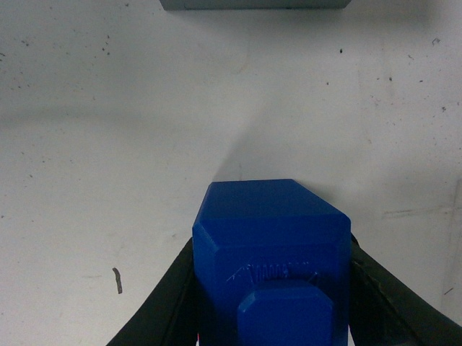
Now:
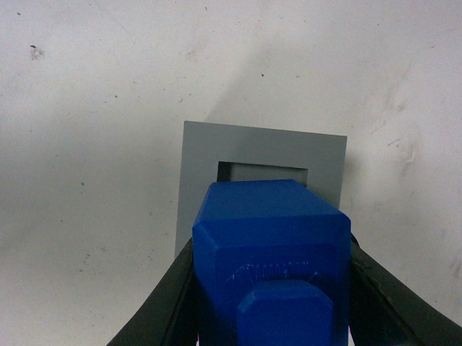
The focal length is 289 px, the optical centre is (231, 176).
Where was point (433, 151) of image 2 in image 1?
out of view
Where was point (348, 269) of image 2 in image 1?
on the gripper
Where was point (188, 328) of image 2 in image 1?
on the gripper
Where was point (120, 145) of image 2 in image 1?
out of view
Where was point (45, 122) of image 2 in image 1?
out of view
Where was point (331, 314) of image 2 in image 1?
on the gripper
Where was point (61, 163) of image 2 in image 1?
out of view
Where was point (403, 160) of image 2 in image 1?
out of view
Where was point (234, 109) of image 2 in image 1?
out of view
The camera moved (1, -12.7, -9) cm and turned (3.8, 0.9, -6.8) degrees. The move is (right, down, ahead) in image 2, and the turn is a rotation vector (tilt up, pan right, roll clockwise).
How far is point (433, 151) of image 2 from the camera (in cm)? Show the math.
Same point in image 1: out of view, so can't triangulate
Depth by eye ~ 23.5 cm
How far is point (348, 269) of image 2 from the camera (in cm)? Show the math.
Same point in image 1: it moves with the camera, so can't triangulate
Depth by eye ~ 7.9 cm
